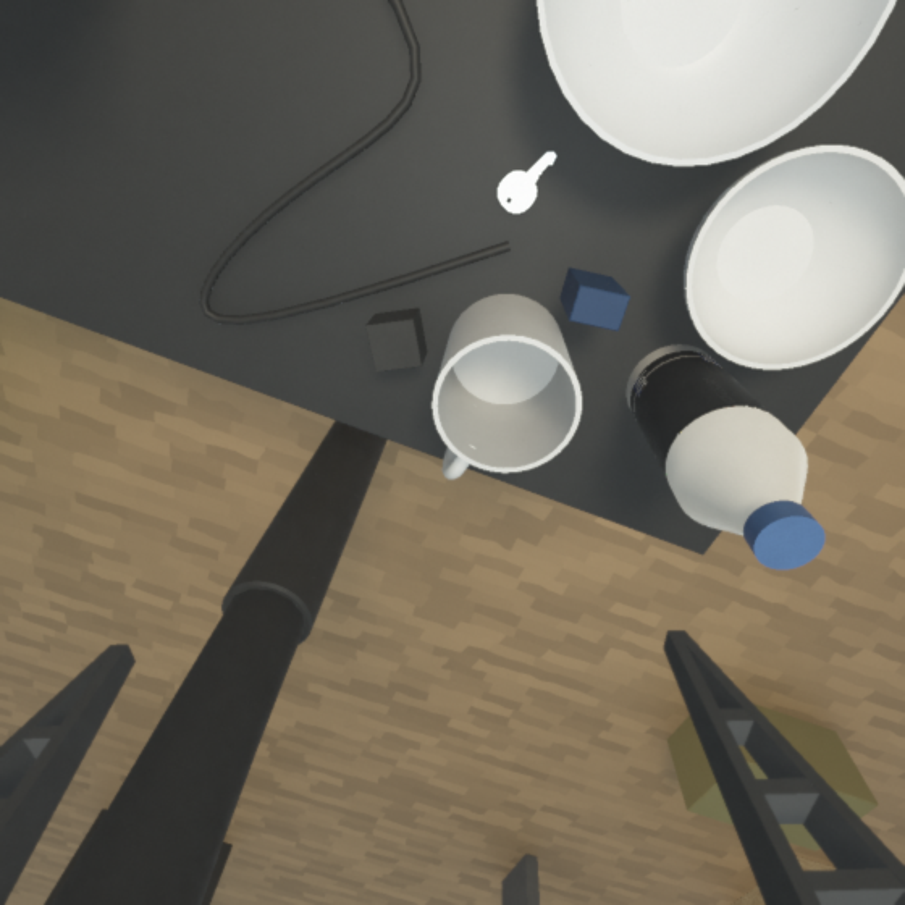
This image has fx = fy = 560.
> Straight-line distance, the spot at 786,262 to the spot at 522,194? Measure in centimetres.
Approx. 18.1 centimeters.
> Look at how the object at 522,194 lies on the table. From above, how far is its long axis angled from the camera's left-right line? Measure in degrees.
Approx. 44°.
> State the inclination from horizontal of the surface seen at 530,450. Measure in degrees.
Approx. 90°.
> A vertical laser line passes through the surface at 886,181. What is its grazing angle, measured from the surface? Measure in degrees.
Approx. 11°.
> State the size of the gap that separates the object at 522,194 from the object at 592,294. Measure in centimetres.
Approx. 4.9 centimeters.
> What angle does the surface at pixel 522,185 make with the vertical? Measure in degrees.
Approx. 89°.
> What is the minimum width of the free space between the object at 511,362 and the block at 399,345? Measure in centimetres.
Approx. 1.5 centimeters.
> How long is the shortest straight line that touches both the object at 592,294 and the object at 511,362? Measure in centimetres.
Approx. 1.2 centimeters.
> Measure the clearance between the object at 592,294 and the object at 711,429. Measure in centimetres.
Approx. 5.1 centimeters.
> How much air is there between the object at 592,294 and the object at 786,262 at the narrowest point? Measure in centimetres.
Approx. 3.5 centimeters.
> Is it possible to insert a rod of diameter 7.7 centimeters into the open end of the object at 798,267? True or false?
True.
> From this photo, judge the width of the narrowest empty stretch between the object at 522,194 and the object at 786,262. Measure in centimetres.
Approx. 9.9 centimeters.
